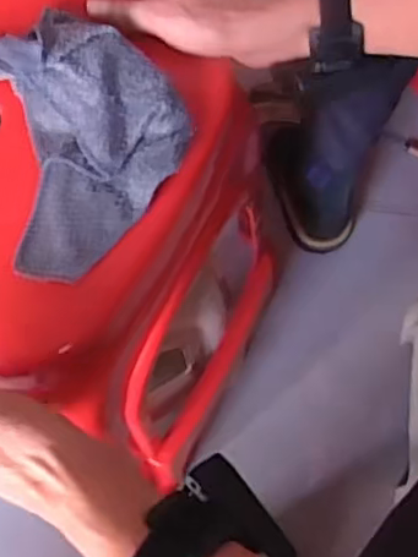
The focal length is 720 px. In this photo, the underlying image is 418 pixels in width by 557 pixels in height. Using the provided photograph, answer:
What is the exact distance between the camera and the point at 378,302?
895mm

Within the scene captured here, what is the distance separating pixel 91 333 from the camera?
45.5cm

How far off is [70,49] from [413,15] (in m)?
0.223

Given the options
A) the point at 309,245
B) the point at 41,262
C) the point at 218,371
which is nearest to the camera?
the point at 41,262

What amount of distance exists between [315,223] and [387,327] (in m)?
0.155

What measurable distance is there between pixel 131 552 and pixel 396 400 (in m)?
0.571

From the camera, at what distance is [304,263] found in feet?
3.017

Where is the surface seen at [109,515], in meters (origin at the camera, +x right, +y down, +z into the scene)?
(-0.047, 0.112, 0.352)

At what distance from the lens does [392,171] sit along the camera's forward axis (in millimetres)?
970

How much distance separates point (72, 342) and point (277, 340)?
480mm

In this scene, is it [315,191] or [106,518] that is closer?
[106,518]

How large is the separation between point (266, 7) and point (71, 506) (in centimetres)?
31.9

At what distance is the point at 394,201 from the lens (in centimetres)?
95.0

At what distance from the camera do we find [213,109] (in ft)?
1.620

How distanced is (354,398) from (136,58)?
0.537 metres

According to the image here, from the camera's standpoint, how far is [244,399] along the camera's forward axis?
2.842 ft

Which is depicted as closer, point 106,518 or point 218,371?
point 106,518

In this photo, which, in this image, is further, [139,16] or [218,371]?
[218,371]

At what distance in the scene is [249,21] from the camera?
455mm

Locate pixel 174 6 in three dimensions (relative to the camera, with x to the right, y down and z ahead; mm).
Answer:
(-22, -177, 454)

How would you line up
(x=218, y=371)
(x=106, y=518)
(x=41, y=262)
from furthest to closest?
(x=218, y=371), (x=41, y=262), (x=106, y=518)

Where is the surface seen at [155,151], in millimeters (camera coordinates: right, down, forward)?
(-34, -82, 455)

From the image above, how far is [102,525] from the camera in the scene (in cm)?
34.9
